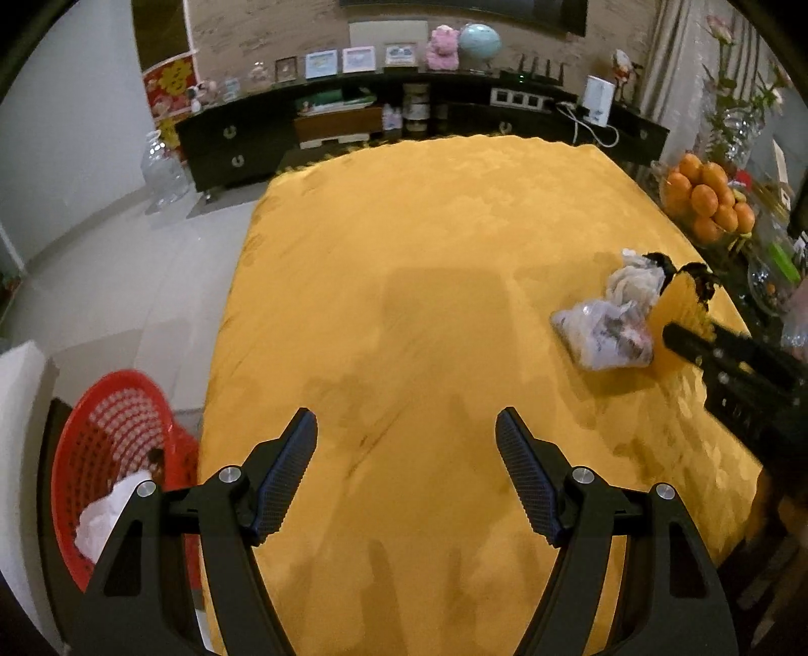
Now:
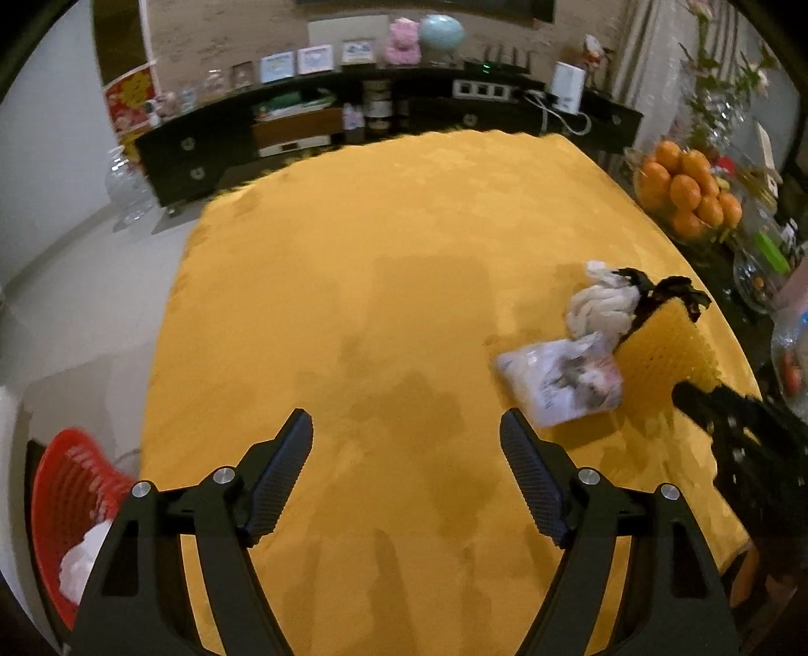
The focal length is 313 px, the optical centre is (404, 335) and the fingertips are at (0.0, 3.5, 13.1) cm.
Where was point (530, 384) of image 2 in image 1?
[584, 331]
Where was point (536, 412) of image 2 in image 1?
[589, 354]
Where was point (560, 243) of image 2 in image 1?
[597, 235]
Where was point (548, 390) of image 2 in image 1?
[598, 338]
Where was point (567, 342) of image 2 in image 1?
[610, 304]
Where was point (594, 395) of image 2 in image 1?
[632, 348]
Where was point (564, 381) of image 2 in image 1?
[609, 333]
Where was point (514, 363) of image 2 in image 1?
[570, 317]
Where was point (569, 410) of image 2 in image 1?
[615, 356]
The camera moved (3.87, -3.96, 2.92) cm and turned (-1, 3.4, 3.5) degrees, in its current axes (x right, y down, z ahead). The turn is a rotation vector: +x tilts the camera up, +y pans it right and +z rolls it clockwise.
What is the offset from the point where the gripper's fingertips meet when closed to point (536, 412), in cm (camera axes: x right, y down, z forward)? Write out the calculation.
Match in image 1: (589, 354)
Lens distortion: too large to triangulate
Estimated depth ≈ 15.7 cm
Right of the camera ≈ 7.2 cm
Down from the camera ≈ 4.2 cm
Offset = (right, down, depth) − fingertips = (7.2, 4.2, 15.7) − (0.0, 3.5, 13.1) = (7.2, 0.7, 2.6) cm
Would closing now pinch that exact spot? no
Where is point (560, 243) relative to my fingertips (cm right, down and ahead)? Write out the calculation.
Match in image 1: (597, 235)
Lens distortion: too large to triangulate
Estimated depth ≈ 28.1 cm
Right of the camera ≈ 16.0 cm
Down from the camera ≈ -9.4 cm
Offset = (right, down, depth) − fingertips = (16.0, -9.4, 28.1) − (0.0, 3.5, 13.1) = (16.0, -12.9, 15.0) cm
Would closing now pinch that exact spot? no
